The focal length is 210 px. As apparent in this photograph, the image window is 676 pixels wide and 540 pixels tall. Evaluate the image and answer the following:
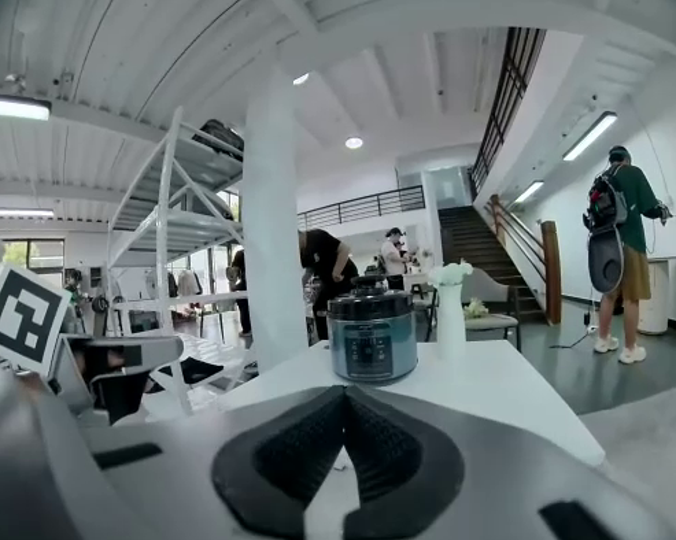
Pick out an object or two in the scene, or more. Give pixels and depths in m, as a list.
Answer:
- white vase (451, 307): 0.574 m

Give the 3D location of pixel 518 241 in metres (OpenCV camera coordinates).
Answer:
(3.181, -0.560, 2.938)

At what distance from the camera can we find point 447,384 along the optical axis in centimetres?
42.1

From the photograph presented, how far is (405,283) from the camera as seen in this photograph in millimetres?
2879

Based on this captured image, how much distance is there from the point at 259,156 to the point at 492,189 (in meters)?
4.631

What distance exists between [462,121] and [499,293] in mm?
6335

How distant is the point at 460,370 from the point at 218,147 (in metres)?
1.566

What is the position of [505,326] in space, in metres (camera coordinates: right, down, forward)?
(0.943, 0.306, 0.939)

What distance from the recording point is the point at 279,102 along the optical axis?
115.8cm

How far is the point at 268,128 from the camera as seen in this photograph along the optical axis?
3.603ft

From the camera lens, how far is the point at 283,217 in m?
1.146

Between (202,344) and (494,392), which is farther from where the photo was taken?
(202,344)

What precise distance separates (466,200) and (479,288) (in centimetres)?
532.1

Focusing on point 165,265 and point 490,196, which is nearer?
point 165,265

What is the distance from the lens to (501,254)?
3348 mm

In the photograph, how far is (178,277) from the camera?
4736 millimetres

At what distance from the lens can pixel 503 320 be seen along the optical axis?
0.969 meters

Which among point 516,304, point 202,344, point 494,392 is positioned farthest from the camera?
point 202,344
